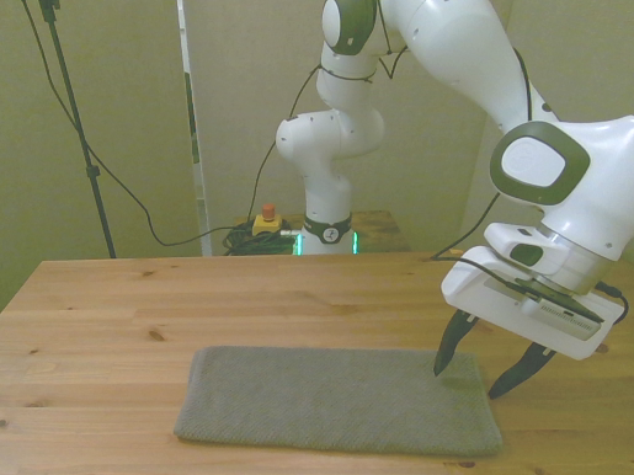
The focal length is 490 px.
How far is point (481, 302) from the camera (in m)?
0.573
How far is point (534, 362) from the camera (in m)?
0.605
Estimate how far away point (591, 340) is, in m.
0.577
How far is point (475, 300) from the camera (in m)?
0.573
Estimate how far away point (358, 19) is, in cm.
73.1
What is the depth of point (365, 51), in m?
0.795
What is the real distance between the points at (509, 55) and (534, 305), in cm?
33.6
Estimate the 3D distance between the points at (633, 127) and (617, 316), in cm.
21.2
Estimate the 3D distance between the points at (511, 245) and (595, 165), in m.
0.112
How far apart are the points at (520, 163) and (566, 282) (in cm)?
14.2
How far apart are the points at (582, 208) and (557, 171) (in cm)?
4.7
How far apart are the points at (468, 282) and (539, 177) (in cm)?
13.4
